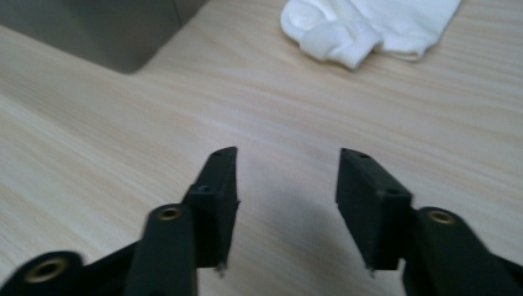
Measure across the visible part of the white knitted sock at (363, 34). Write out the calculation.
Actual size: about 9.8 cm
Edges: (288, 34), (439, 34)
Apparent size = 439 - 288 = 151 px
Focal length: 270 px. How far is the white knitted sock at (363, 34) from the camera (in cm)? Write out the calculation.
Distance from the camera = focal length * actual size / apparent size = 270 * 9.8 / 151 = 17.5 cm
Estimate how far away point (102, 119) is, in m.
0.162
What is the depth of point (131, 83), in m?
0.175
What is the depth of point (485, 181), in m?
0.127
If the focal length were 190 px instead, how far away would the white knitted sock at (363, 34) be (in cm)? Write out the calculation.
Distance from the camera = focal length * actual size / apparent size = 190 * 9.8 / 151 = 12.3 cm
